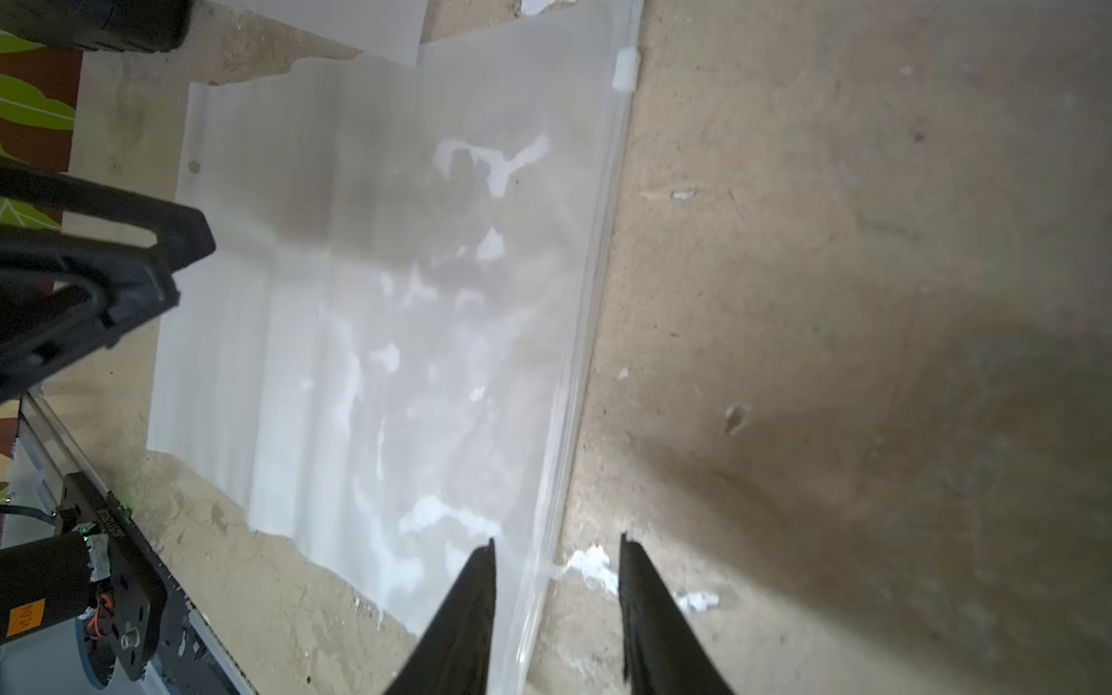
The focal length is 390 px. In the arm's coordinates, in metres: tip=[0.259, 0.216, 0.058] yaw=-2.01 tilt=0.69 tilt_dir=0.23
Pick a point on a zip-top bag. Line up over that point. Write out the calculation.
Zip-top bag: at (391, 300)
Where the gripper would land: (617, 507)
Gap right in the image ≈ -0.114 m
Gap up in the image ≈ 0.076 m
Image right, in the arm's axes = (cos(yaw), sin(yaw)) = (cos(-2.01), sin(-2.01)) = (-0.425, -0.905)
Image up, in the arm's axes = (-sin(yaw), cos(yaw)) = (0.905, -0.425)
Move = gap right * image right + gap up * image up = -0.114 * (-0.425, -0.905) + 0.076 * (0.905, -0.425) = (0.117, 0.071) m
Goal = tip + move = (0.259, 0.216) + (0.117, 0.071) = (0.376, 0.287) m
Length of the move = sqrt(0.117^2 + 0.071^2) = 0.137 m
Lined up before moving (within 0.02 m)? 0.137 >= 0.02, so no
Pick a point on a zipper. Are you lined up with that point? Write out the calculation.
Zipper: at (593, 300)
Where the gripper would land: (617, 507)
Gap right in the image ≈ -0.009 m
Gap up in the image ≈ 0.069 m
Image right, in the arm's axes = (cos(yaw), sin(yaw)) = (cos(-2.01), sin(-2.01)) = (-0.425, -0.905)
Image up, in the arm's axes = (-sin(yaw), cos(yaw)) = (0.905, -0.425)
Move = gap right * image right + gap up * image up = -0.009 * (-0.425, -0.905) + 0.069 * (0.905, -0.425) = (0.066, -0.021) m
Goal = tip + move = (0.259, 0.216) + (0.066, -0.021) = (0.325, 0.195) m
Length of the move = sqrt(0.066^2 + (-0.021)^2) = 0.069 m
Lined up (within 0.02 m)? 0.069 >= 0.02, so no
